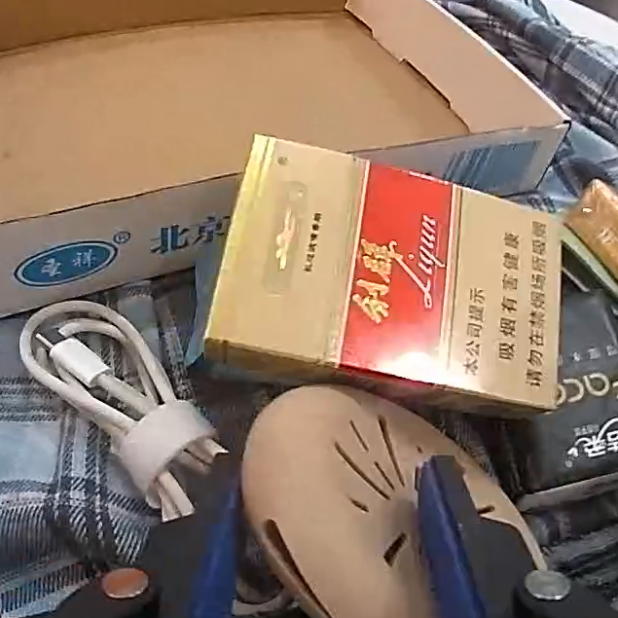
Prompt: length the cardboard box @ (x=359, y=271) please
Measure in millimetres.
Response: It's 82mm long.

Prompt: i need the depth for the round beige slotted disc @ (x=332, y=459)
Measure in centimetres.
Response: About 11.4cm from the camera.

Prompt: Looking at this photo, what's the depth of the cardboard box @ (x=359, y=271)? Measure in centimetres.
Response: It's 13.4cm away.

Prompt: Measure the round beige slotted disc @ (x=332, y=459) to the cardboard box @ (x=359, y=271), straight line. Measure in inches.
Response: Straight line: 1.7in.

